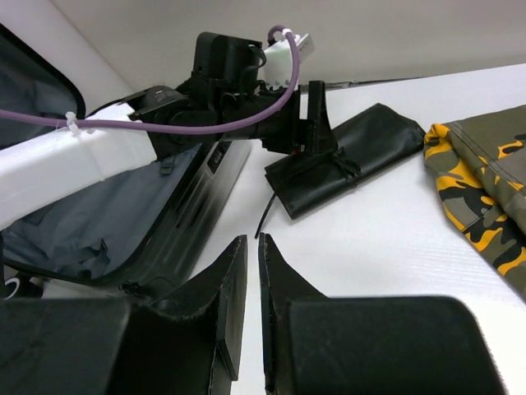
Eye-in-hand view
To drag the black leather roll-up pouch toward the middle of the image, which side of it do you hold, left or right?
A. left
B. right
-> A
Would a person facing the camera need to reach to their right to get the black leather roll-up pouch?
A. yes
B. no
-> B
